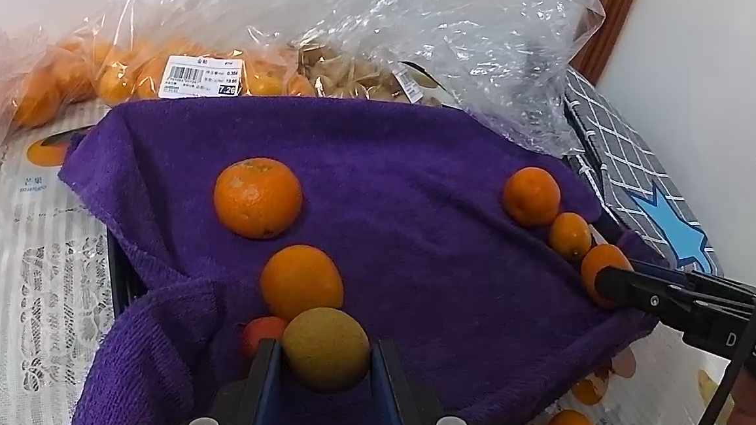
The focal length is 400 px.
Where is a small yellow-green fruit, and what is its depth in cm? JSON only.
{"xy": [326, 357], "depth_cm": 11.1}
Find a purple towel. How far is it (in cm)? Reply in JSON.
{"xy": [430, 253], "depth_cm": 21.5}
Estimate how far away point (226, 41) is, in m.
0.274
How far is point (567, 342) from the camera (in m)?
0.195
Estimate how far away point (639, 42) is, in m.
0.461
